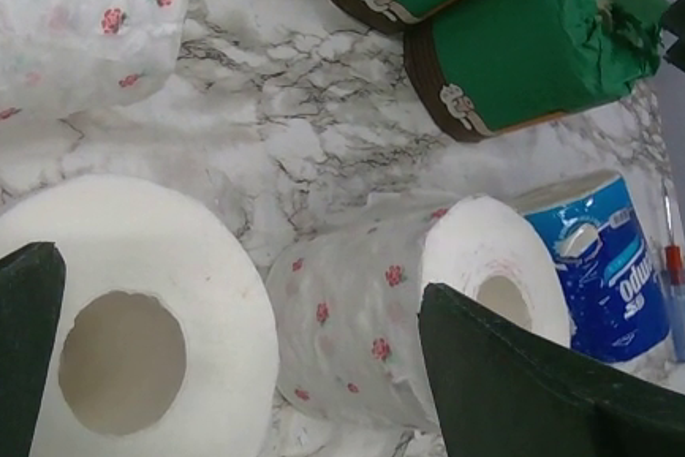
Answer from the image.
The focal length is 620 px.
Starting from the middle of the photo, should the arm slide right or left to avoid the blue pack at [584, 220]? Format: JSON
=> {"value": "left"}
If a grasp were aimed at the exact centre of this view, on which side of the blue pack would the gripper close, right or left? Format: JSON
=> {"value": "left"}
